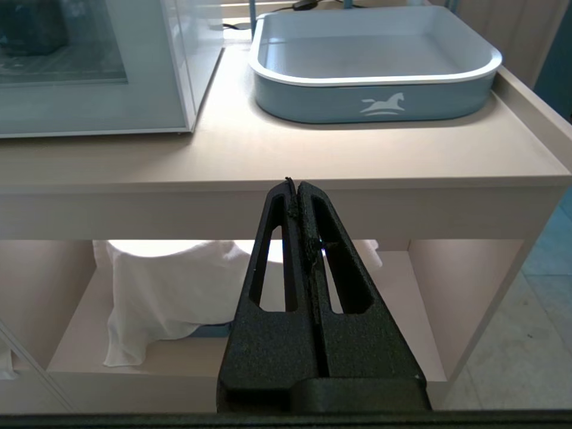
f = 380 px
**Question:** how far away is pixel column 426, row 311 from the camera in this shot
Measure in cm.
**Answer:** ~88.1 cm

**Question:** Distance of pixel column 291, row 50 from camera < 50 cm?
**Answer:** no

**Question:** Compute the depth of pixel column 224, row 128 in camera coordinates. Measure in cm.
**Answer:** ~52.0 cm

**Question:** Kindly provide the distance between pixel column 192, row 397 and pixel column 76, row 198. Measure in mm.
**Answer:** ~572 mm

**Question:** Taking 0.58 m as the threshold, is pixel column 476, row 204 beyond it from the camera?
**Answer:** no

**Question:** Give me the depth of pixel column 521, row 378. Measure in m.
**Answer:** ~1.208 m

